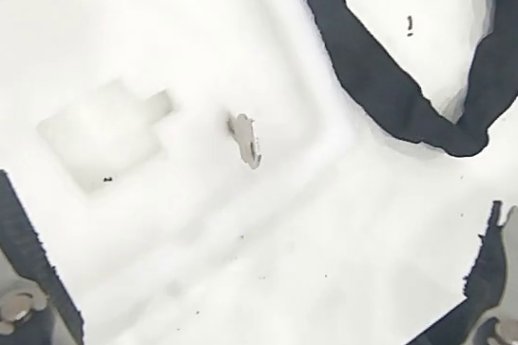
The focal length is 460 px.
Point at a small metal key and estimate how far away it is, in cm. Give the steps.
Position in the image: (246, 138)
Edges: (236, 115), (254, 168)
Apparent size = sqrt((254 - 236)^2 + (168 - 115)^2) = 56 px
True size ≈ 3.1 cm
Distance = focal length * true size / apparent size = 460 * 3.1 / 56 = 25.5 cm
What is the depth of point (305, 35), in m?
0.25
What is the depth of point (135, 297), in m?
0.25
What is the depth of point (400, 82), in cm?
25.9
